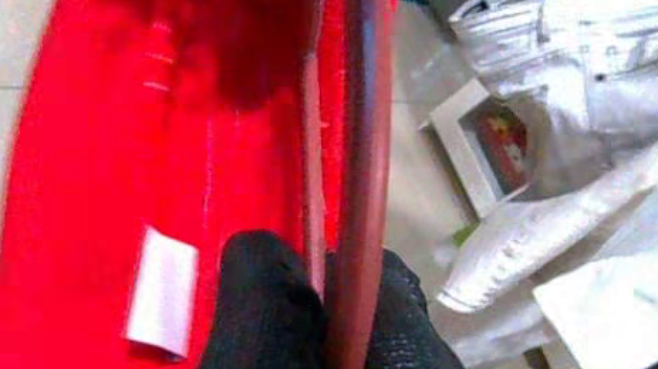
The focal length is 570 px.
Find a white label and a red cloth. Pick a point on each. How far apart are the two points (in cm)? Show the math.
White label: at (166, 273), depth ≈ 16.0 cm
Red cloth: at (161, 118), depth ≈ 16.8 cm
Gap in the image plane ≈ 4.5 cm
Depth gap = 16.8 - 16.0 = 0.8 cm
Distance = √(gap in the image plane² + depth gap²) = √(4.5² + 0.8²) = 4.6 cm
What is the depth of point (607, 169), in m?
0.592
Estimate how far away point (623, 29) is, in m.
0.579
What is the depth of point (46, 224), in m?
0.144
